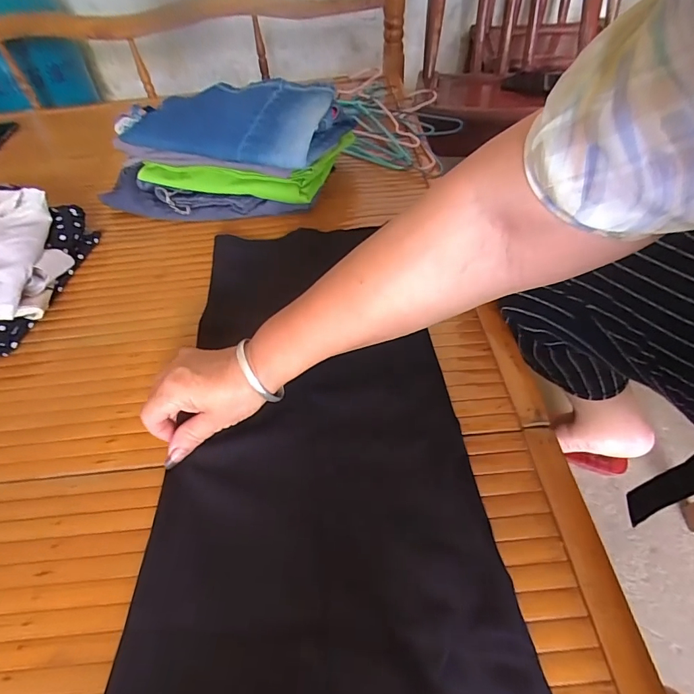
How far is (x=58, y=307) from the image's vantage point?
50.9 cm

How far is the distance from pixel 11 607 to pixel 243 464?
0.182 m

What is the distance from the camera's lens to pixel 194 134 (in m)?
0.578

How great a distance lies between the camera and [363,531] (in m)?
0.315

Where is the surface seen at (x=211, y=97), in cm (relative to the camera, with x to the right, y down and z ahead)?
(-19.9, -36.6, 62.2)

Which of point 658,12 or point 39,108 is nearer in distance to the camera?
point 658,12

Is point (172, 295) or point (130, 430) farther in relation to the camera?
point (172, 295)

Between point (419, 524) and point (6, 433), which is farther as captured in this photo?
point (6, 433)

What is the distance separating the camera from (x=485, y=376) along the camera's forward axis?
40.6 centimetres

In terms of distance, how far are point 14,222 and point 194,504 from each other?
43.3 centimetres

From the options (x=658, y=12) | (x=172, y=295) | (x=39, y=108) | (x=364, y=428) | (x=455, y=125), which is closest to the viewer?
(x=658, y=12)

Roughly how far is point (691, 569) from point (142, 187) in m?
0.930

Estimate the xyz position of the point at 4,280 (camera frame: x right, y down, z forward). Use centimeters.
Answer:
(-37.1, -7.2, 45.9)

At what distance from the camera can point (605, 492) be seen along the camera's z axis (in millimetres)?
641

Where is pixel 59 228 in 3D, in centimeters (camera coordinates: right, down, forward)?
(-37.6, -15.5, 55.3)

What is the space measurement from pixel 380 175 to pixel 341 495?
1.756 ft

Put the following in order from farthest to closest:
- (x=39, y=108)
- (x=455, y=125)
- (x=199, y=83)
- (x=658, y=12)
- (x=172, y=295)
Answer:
(x=199, y=83) > (x=39, y=108) > (x=455, y=125) > (x=172, y=295) > (x=658, y=12)

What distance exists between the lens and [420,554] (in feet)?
0.987

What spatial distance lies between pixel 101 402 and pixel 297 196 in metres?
0.351

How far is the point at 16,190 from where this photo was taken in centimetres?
56.1

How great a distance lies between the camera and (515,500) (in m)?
0.327

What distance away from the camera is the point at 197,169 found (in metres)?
0.582

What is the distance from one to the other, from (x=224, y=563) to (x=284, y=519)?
0.165 ft
